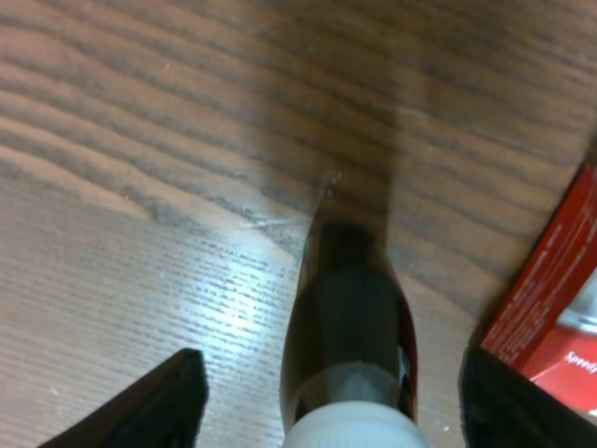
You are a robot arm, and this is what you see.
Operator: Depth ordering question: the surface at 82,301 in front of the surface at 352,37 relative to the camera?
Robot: No.
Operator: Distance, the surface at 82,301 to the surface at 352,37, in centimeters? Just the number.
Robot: 15
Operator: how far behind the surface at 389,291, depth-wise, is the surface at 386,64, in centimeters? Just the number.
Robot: 3
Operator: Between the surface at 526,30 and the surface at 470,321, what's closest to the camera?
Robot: surface at 526,30
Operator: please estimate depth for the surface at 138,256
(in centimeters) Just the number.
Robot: 17
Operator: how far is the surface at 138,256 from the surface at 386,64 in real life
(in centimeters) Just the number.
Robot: 12
